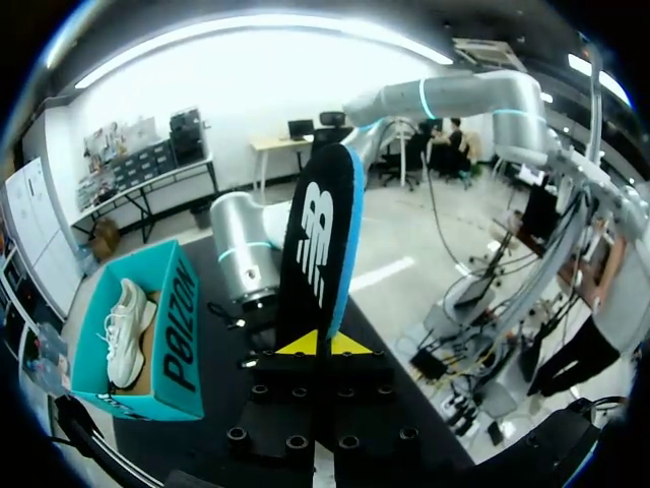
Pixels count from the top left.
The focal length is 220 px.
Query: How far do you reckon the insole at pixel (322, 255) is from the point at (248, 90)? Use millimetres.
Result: 2891 mm.
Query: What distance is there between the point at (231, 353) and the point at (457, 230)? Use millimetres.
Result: 2495 mm.
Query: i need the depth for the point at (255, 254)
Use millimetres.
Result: 331 mm.
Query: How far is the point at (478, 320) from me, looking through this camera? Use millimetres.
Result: 910 mm.
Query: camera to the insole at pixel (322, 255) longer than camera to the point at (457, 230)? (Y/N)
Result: N.
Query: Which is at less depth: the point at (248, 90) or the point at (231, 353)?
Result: The point at (231, 353).
